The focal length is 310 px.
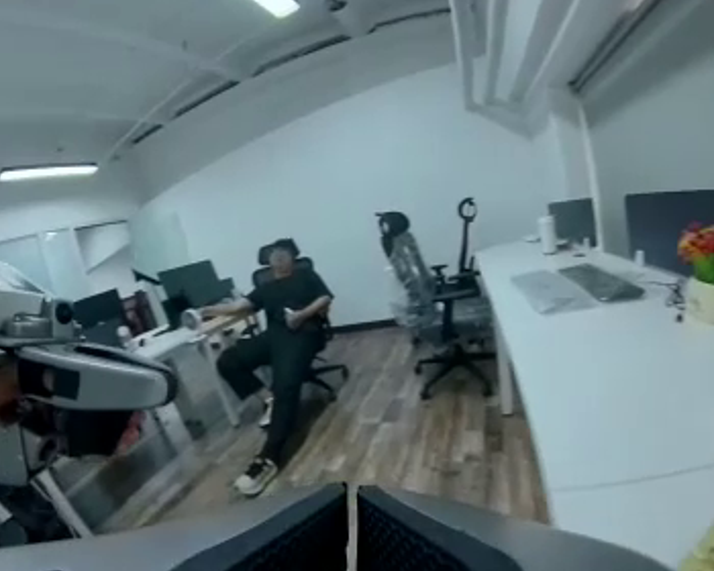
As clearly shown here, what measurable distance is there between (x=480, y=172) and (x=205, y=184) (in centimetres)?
330.9

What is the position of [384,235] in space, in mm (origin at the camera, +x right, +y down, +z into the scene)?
(164, -301, 1863)

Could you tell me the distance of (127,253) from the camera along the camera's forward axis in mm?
4180

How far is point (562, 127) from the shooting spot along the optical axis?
1839 millimetres

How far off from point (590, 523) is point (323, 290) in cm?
213.9

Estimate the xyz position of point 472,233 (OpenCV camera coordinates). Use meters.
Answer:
(1.113, -0.522, 2.934)

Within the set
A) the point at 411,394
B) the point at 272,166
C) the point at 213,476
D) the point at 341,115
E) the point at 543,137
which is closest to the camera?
the point at 213,476

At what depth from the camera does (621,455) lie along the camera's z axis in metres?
0.242

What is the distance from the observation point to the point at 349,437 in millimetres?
1587

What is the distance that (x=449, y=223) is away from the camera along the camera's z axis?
2991 millimetres

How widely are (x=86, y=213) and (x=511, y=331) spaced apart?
5129 mm

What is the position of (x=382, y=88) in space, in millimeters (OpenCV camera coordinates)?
(260, -2019, 2972)

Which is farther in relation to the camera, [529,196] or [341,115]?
[341,115]

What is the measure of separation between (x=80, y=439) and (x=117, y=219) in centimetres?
518.4

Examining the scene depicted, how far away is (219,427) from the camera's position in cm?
200.1

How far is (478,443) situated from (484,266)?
2.977 ft

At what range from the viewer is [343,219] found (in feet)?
10.959

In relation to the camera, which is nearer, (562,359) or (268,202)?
(562,359)

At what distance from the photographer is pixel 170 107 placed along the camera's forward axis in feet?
11.847

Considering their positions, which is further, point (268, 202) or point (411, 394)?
point (268, 202)

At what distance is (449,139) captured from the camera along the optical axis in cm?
286.2

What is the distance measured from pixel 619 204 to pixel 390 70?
248.5cm

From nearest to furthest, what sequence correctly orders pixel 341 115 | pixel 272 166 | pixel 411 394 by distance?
pixel 411 394 → pixel 341 115 → pixel 272 166
